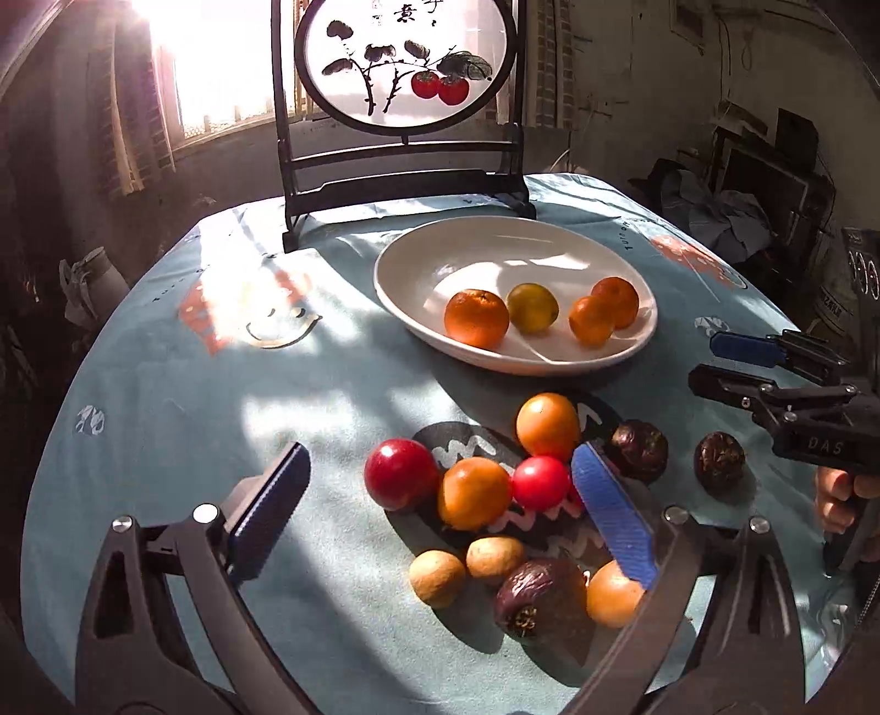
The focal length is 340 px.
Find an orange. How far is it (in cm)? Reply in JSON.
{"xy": [474, 319], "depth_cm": 22.3}
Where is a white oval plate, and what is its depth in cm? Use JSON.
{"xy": [438, 259], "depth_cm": 34.3}
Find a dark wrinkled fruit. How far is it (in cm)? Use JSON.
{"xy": [637, 447], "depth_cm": 16.6}
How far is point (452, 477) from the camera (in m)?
0.154
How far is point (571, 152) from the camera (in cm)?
101.6
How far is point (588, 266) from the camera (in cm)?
34.6
